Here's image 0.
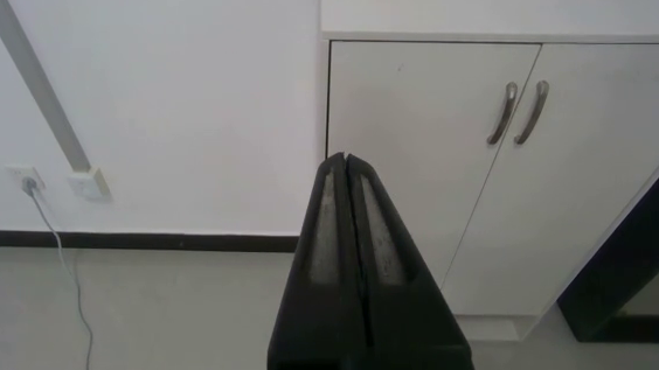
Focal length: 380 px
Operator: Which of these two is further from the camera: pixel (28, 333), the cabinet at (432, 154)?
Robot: pixel (28, 333)
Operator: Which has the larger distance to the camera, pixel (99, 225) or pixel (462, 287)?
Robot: pixel (99, 225)
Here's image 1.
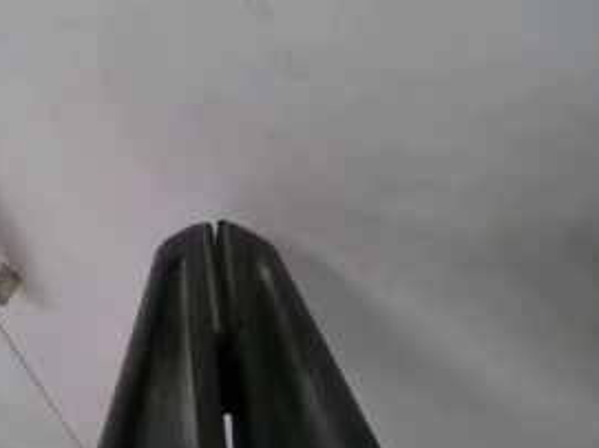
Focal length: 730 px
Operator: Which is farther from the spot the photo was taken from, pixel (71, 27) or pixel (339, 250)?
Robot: pixel (339, 250)
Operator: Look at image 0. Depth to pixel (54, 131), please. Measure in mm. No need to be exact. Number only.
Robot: 769
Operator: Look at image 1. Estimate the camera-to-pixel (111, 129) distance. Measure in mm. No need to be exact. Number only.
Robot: 148
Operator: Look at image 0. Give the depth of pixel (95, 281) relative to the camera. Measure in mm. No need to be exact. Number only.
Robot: 983
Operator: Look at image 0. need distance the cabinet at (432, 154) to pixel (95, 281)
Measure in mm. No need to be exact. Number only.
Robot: 934
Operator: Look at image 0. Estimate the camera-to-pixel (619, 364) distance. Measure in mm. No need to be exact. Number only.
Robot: 910
